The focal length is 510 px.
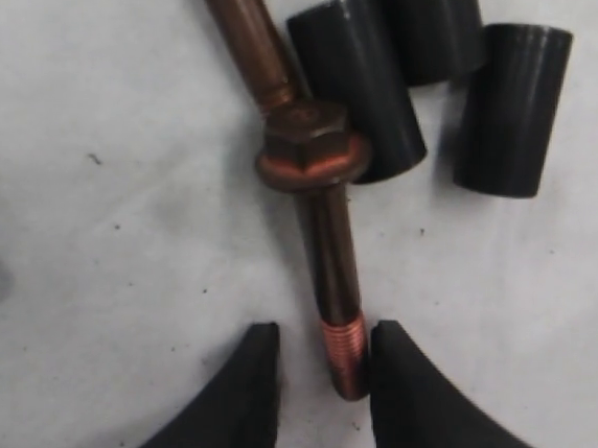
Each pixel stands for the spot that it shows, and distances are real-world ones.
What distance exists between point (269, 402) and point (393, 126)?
0.189 feet

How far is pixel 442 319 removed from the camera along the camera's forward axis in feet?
0.415

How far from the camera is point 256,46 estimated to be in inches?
3.43

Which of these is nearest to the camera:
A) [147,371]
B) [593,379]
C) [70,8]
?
[70,8]

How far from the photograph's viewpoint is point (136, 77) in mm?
94

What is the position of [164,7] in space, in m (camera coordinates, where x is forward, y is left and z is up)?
(0.091, 0.024, 0.038)

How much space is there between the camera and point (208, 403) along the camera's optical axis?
0.083 m

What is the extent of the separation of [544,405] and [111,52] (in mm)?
140

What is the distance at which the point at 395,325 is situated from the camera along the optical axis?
0.110m

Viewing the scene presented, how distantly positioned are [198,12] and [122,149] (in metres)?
0.029

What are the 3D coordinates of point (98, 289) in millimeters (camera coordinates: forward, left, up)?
(106, 40, -13)

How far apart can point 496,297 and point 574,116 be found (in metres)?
0.047

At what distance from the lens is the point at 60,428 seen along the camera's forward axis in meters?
0.114

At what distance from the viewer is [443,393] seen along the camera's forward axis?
85 millimetres

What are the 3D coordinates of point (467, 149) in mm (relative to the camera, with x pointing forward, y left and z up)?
(100, -34, 15)

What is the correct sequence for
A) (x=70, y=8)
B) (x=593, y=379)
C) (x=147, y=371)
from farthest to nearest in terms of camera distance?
(x=593, y=379) > (x=147, y=371) > (x=70, y=8)

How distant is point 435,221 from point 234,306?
0.049 meters

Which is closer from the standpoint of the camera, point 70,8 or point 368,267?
point 70,8

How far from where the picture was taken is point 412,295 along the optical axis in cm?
12.2

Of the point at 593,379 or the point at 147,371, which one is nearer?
the point at 147,371

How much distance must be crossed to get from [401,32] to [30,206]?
0.074 m

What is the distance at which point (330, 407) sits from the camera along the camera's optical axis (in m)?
0.128

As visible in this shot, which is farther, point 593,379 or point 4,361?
point 593,379
